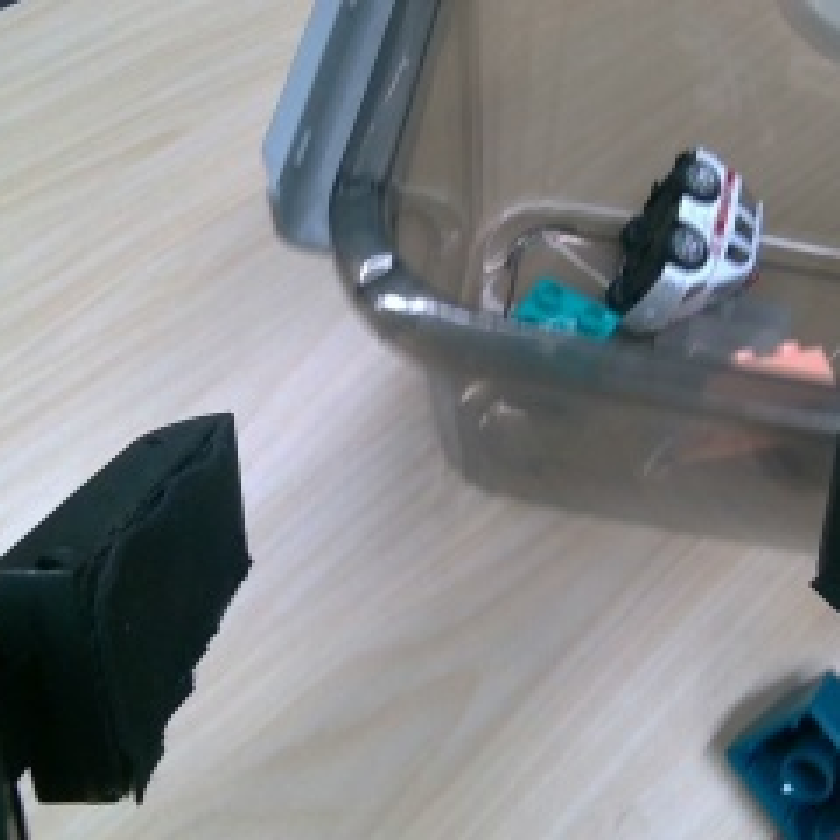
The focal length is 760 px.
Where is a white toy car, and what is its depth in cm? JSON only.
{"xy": [694, 236], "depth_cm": 24.7}
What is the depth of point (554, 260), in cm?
29.7
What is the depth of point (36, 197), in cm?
30.4
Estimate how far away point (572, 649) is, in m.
0.24
